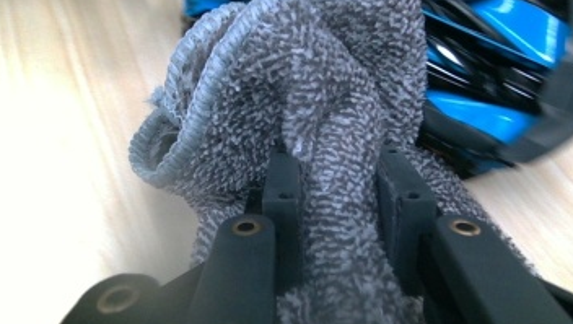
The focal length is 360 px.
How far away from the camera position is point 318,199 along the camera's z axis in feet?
0.248

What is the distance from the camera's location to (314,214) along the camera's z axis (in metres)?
0.074

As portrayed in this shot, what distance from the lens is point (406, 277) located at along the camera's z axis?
0.232 ft

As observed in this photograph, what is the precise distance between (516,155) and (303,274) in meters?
0.066

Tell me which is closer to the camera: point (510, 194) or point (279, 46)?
point (279, 46)

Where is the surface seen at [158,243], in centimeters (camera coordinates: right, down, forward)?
(-4.3, 2.8, 12.4)

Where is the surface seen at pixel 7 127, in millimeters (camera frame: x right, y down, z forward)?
(-111, -14, 145)

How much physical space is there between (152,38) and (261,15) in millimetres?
103

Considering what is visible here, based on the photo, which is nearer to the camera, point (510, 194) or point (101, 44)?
point (510, 194)

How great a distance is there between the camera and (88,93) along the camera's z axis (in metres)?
0.148

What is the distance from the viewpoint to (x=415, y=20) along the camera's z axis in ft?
0.256

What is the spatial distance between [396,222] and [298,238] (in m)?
0.019

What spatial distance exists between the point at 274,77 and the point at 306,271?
1.59 inches

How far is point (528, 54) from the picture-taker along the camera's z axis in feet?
0.352

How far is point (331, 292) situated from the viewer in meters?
0.067

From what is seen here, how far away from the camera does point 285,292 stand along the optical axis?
69mm

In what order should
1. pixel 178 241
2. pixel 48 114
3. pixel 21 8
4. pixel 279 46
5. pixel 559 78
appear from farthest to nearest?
pixel 21 8 > pixel 48 114 > pixel 178 241 > pixel 559 78 > pixel 279 46

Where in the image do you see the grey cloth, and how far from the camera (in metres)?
(316,93), 0.077 metres
